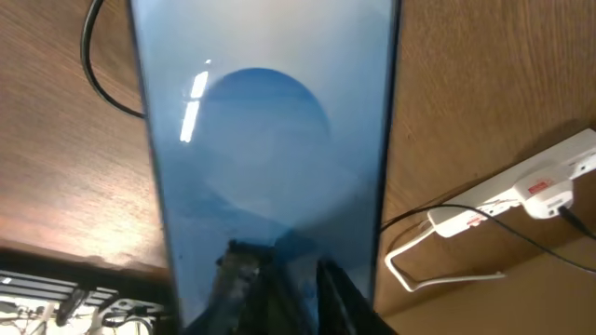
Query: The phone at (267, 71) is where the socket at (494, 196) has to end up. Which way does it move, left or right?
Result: left
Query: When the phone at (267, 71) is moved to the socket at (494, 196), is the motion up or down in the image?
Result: down
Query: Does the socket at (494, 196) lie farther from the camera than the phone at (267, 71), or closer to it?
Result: farther
